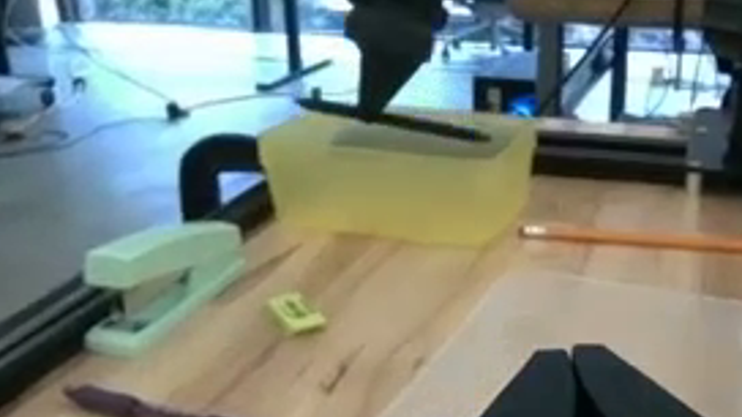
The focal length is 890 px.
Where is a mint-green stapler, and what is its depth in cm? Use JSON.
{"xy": [167, 265], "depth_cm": 50.1}
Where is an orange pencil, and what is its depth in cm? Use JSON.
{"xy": [538, 233], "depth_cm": 63.3}
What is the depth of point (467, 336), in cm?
35.5
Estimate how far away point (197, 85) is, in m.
4.351
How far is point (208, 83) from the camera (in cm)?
439.3
